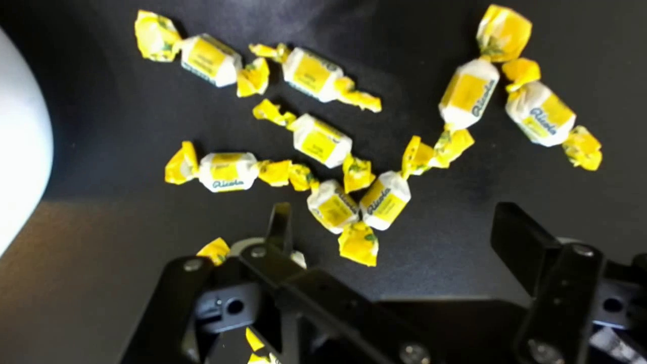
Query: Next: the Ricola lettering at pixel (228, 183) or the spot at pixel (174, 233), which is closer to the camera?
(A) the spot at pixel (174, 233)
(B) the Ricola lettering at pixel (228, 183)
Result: (B) the Ricola lettering at pixel (228, 183)
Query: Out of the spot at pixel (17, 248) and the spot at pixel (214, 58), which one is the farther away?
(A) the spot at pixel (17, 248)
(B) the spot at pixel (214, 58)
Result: (A) the spot at pixel (17, 248)
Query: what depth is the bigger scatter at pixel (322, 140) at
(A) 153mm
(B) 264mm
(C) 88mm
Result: (A) 153mm
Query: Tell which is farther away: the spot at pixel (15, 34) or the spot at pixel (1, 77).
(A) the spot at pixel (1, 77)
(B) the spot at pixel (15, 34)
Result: (B) the spot at pixel (15, 34)
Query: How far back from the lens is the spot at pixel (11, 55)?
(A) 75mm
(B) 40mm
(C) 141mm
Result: (C) 141mm
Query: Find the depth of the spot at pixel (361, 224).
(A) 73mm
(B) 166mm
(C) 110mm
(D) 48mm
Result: (B) 166mm
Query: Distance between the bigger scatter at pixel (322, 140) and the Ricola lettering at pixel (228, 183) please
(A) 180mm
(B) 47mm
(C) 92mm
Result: (B) 47mm
